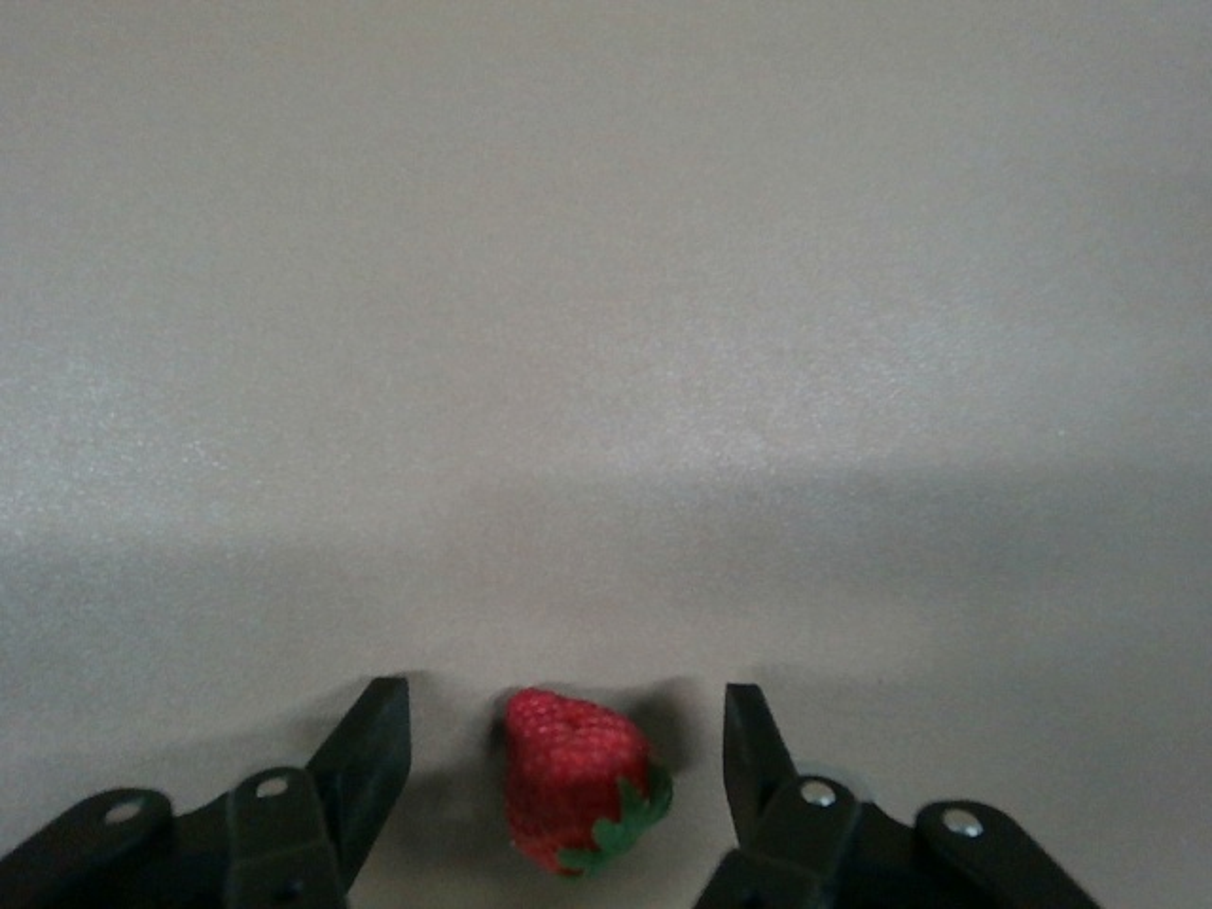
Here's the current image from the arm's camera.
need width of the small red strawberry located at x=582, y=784 About 3.1 cm.
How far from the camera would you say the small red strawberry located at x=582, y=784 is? About 13.1 cm.
